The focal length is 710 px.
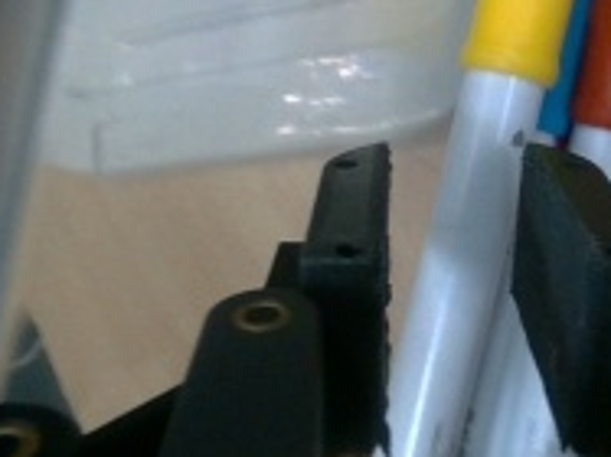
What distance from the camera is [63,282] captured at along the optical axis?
22.8 centimetres

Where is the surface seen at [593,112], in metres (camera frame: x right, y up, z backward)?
(0.055, 0.022, -0.129)

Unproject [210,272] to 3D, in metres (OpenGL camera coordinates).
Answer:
(-0.026, -0.012, -0.204)

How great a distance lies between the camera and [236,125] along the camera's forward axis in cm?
19.5

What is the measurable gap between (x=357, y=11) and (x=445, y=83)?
31 mm

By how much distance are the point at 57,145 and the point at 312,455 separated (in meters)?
0.185

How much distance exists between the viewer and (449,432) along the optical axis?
0.468 ft

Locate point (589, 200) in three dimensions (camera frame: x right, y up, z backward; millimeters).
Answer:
(34, 3, -83)

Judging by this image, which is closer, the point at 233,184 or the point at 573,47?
the point at 573,47

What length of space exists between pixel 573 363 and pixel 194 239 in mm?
144

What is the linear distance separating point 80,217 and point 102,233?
10 millimetres

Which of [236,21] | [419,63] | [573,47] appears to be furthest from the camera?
[236,21]

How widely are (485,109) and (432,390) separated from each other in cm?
5.6

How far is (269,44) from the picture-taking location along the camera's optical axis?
18.9 centimetres

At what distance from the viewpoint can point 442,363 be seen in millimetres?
141

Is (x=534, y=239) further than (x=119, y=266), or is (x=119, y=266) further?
(x=119, y=266)

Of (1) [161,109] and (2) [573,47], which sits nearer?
(2) [573,47]

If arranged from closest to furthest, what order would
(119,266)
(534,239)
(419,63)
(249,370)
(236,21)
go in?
(249,370) < (534,239) < (419,63) < (236,21) < (119,266)

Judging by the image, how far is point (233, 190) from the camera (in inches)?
7.91

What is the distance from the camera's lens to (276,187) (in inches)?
7.67

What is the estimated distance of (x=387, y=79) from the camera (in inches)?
6.86

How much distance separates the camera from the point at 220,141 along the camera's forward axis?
197 millimetres

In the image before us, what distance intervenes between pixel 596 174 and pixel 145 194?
0.497ft
